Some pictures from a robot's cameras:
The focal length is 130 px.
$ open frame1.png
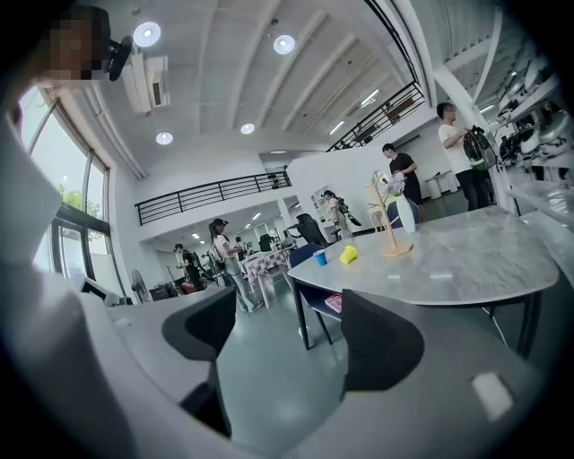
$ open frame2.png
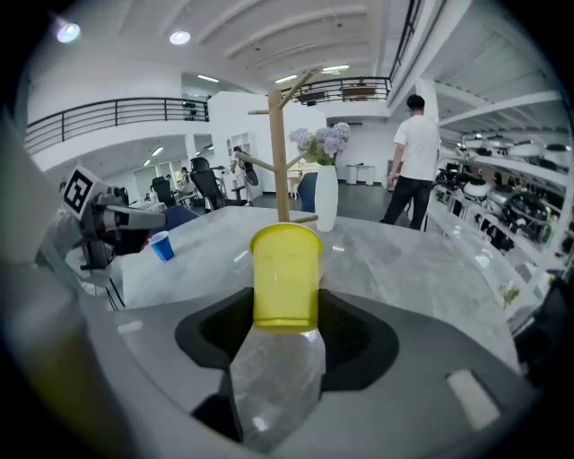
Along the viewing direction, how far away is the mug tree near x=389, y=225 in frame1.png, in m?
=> Around 0.52 m.
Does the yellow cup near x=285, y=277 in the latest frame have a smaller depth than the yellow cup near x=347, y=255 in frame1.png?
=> Yes.
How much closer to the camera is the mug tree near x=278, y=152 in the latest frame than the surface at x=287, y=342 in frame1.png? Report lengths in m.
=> 0.86 m.
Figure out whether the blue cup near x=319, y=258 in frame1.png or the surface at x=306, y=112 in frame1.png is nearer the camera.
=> The blue cup near x=319, y=258 in frame1.png.
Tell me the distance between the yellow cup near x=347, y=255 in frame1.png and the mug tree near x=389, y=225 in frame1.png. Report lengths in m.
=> Around 0.25 m.
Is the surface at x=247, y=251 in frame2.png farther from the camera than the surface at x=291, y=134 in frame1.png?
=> No.
